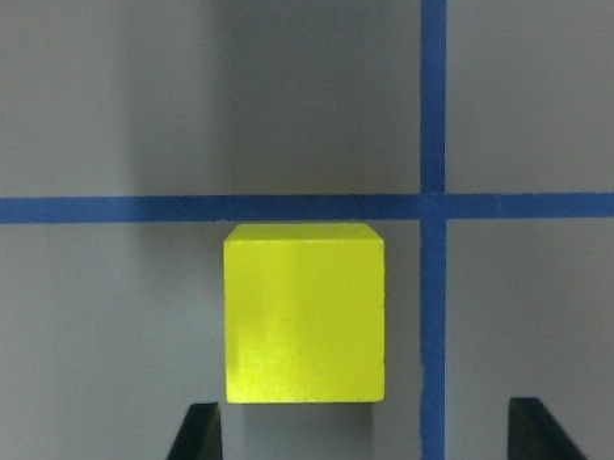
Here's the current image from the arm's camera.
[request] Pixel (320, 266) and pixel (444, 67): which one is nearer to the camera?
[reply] pixel (320, 266)
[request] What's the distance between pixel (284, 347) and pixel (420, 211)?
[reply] 8.0 cm
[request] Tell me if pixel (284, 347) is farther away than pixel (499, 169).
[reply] no
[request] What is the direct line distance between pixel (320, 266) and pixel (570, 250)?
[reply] 11.1 cm
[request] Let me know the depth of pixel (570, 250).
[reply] 23.8 cm
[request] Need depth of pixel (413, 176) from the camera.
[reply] 23.3 cm
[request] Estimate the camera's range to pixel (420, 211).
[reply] 23.4 cm
